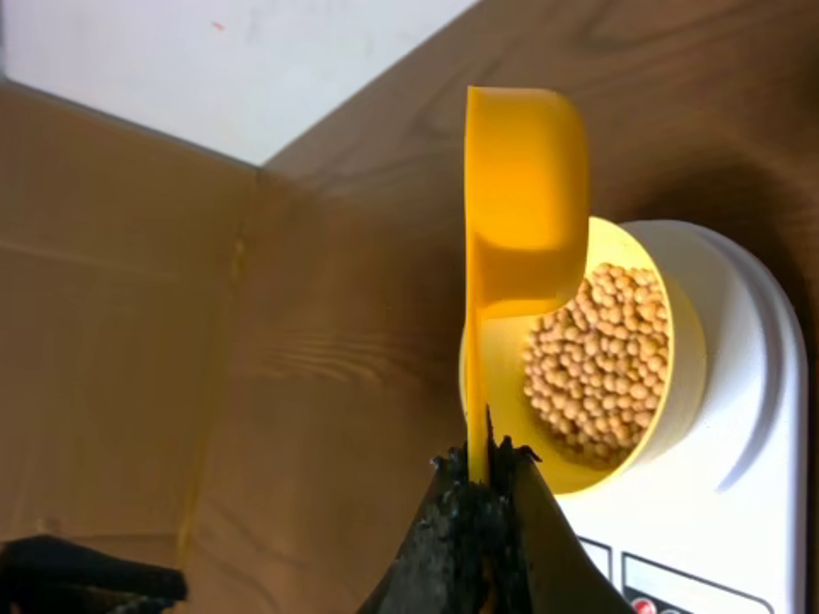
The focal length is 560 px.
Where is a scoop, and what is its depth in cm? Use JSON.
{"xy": [524, 188], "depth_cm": 11.3}
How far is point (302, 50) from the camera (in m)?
0.610
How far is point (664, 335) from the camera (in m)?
0.238
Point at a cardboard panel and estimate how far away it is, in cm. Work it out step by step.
Location: (82, 324)
Opposite edges: (58, 526), (92, 113)
Apparent size = √((92 - 58)² + (526 - 113)²) = 414 px
Real size ≈ 59.2 cm
Distance from the camera = focal length × real size / apparent size = 560 × 59.2 / 414 = 80.1 cm
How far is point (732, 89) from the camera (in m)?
0.286
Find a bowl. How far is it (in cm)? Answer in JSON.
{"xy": [685, 369], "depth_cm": 20.1}
